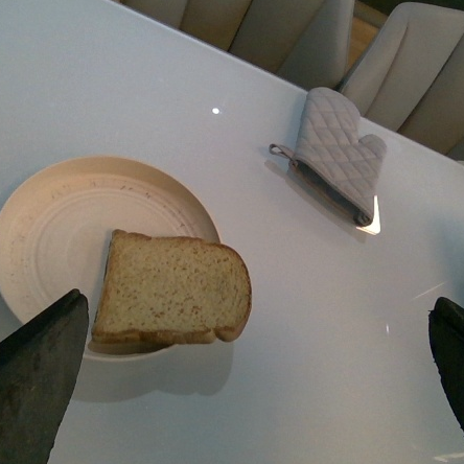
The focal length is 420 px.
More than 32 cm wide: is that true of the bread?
No.
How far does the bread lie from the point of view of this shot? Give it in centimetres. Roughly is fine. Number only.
38
